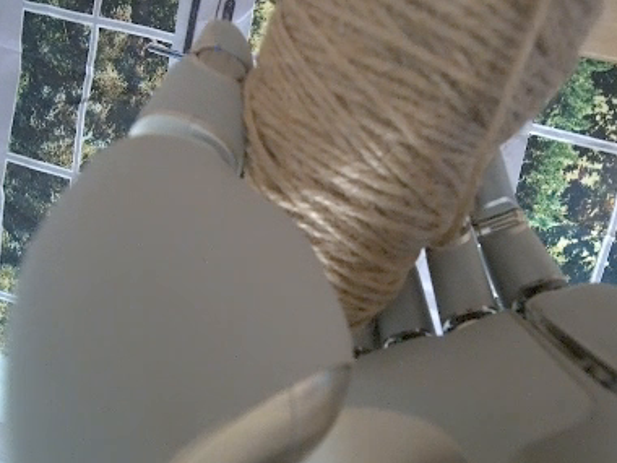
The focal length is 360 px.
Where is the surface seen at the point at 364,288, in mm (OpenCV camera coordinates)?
(14, 13, 89)

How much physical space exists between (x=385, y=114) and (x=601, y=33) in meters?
0.448

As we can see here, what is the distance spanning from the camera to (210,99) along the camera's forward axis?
8.4 cm

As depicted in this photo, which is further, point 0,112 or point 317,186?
point 0,112

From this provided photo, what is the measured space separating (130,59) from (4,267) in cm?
36.1

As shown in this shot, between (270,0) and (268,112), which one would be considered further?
(270,0)

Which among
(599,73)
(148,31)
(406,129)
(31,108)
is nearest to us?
(406,129)

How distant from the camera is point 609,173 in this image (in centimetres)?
42.6

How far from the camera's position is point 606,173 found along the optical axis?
42.7 centimetres

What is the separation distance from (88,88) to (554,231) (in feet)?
2.174

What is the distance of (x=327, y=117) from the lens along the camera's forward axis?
0.246 feet

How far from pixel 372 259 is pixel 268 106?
39 mm

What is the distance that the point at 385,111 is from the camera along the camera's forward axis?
70 millimetres

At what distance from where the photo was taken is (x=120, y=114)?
53.9 cm

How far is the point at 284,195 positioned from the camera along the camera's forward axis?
0.082m

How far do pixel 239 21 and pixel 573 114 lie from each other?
1.459 feet

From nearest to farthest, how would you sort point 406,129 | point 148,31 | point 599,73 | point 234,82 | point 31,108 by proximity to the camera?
point 406,129 < point 234,82 < point 599,73 < point 148,31 < point 31,108

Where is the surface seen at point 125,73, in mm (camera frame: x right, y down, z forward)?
(-248, -199, 535)

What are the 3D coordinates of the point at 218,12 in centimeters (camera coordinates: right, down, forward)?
(-11.5, -26.4, 50.0)

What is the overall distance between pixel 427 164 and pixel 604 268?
1.670 feet

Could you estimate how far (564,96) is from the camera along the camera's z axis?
0.434m

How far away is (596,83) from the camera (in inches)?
16.84

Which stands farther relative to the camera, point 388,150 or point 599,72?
point 599,72
